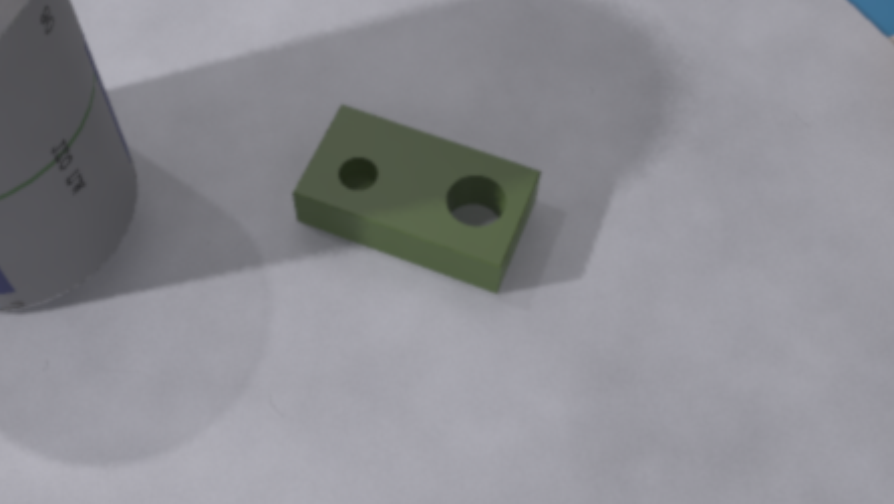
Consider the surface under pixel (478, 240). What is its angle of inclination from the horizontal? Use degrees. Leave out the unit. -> 0
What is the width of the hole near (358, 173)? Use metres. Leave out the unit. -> 0.012
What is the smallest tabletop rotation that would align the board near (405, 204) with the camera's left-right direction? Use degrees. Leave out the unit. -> 21
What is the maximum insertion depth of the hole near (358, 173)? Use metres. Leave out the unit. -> 0.009
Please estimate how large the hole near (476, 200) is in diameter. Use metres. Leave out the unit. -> 0.018
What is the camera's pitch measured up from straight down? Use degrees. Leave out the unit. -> 29
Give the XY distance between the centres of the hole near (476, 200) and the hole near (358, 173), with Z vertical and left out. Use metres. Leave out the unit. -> 0.036
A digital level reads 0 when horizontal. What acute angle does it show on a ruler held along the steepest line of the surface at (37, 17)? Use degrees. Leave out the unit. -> 90
